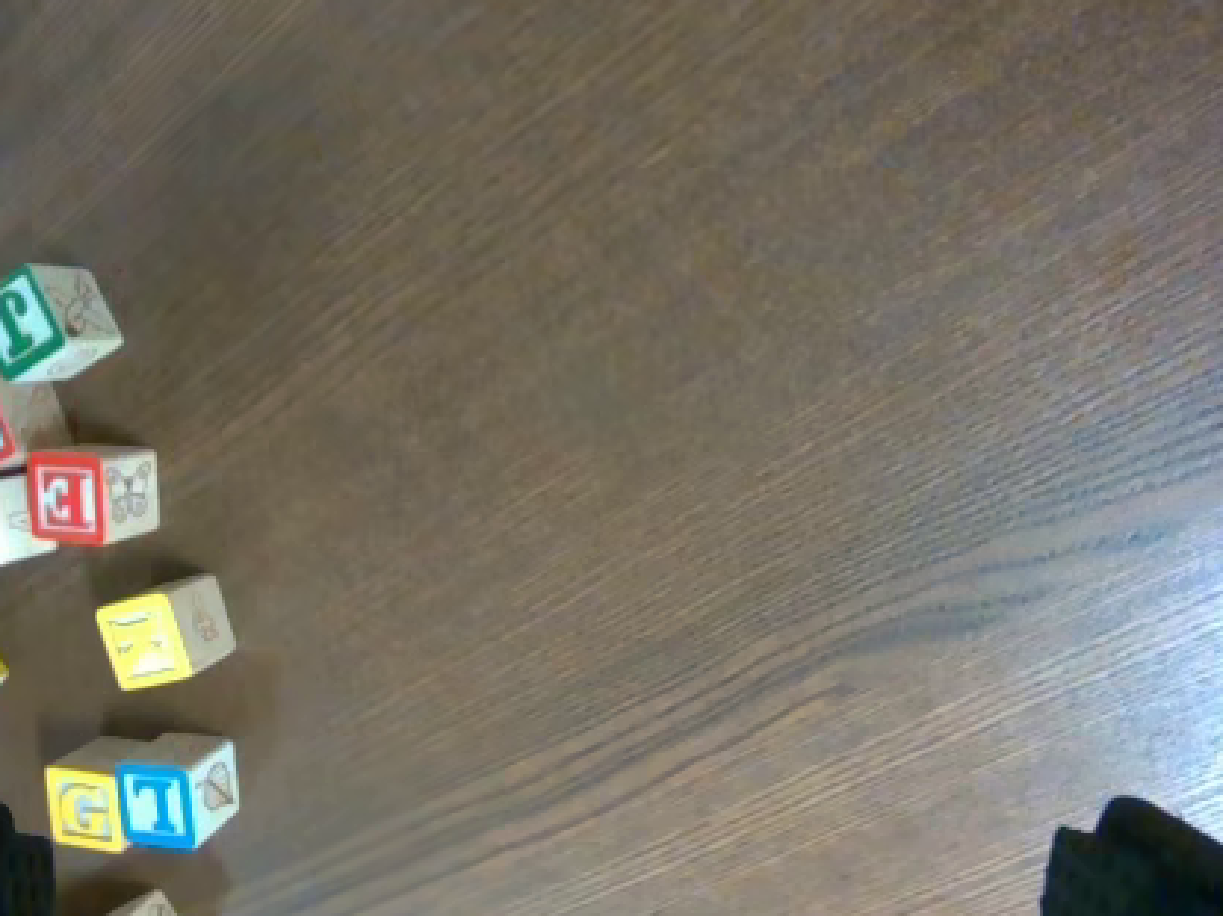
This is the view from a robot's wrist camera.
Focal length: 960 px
Input: Looking from the bottom of the picture upward, is the red-faced cube at (96, 480) seen later than the green-faced cube at (48, 329)?
(a) no (b) yes
Output: (a) no
Input: Which is nearer to bumping into the bottom border of the picture: the red-faced cube at (96, 480) or the blue-faced cube at (181, 793)?
(a) the red-faced cube (b) the blue-faced cube
Output: (b) the blue-faced cube
